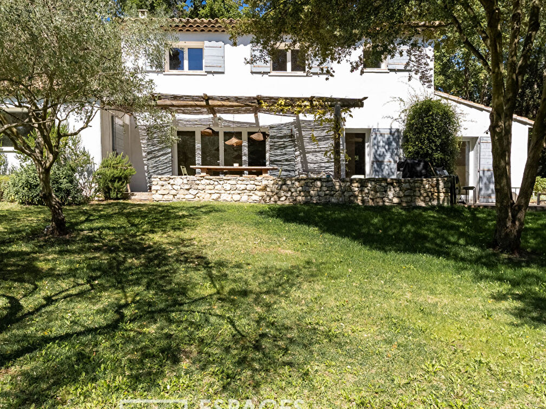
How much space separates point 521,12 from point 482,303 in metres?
5.61

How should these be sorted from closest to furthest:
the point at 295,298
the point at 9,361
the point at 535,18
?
1. the point at 9,361
2. the point at 295,298
3. the point at 535,18

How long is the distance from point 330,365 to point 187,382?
1.41 meters

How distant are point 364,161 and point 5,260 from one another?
13.0 m

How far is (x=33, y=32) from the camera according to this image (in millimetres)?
5130

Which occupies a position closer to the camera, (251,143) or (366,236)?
(366,236)

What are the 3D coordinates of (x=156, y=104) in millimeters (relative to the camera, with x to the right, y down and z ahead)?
(-3238, -2782, 10249)

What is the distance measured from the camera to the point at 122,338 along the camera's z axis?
4.19m

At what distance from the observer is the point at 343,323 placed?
194 inches

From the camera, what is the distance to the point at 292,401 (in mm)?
3441

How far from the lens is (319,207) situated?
12.2 metres

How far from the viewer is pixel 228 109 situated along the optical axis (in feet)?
46.6

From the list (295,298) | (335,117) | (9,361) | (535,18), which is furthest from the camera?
(335,117)

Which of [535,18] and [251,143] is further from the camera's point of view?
[251,143]

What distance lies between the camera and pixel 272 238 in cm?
859

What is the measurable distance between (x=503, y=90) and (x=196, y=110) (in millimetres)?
9757

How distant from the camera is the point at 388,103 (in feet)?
51.2

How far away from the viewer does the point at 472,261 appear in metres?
7.66

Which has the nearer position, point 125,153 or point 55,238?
point 55,238

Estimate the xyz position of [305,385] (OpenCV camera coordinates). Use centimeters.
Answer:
(26, 162, 368)

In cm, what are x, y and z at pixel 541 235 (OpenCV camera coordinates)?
(586, 65, 944)

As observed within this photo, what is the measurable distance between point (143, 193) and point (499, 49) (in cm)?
1140

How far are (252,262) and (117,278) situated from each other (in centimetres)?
228
